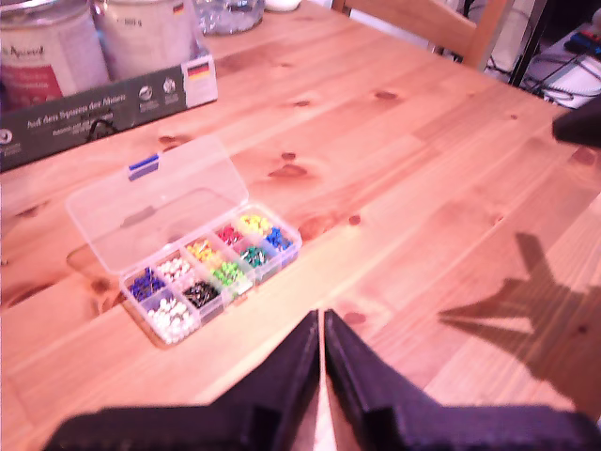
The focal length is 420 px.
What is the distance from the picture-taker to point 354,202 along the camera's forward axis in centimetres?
39.3

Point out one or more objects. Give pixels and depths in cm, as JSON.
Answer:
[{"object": "chair", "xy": [441, 23], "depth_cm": 68.8}]

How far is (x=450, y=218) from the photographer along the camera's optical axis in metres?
0.385

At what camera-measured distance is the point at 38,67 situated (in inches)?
14.52

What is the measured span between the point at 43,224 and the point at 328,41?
46.9 cm

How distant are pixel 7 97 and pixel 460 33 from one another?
614 millimetres

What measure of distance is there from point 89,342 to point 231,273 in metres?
0.102

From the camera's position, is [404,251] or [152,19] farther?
[152,19]

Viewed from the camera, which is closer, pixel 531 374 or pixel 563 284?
pixel 531 374

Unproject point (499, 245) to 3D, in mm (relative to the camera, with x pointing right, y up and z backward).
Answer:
(164, -13, -365)

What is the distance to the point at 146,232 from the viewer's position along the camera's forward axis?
35.2 cm

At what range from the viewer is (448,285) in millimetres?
332

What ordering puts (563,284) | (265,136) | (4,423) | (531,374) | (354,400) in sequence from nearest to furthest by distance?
1. (354,400)
2. (4,423)
3. (531,374)
4. (563,284)
5. (265,136)

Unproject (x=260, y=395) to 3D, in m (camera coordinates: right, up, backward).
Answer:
(-0.009, -0.032, -0.083)

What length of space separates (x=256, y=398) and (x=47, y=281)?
0.965ft

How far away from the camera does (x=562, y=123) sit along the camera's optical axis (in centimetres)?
22.7

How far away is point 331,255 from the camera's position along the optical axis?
347mm

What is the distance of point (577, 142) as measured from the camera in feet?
0.731
